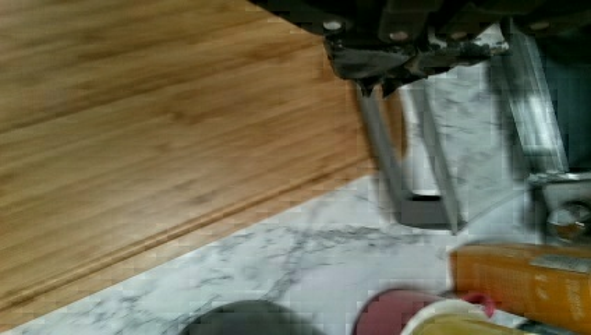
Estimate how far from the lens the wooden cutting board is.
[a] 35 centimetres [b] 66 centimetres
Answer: [a] 35 centimetres
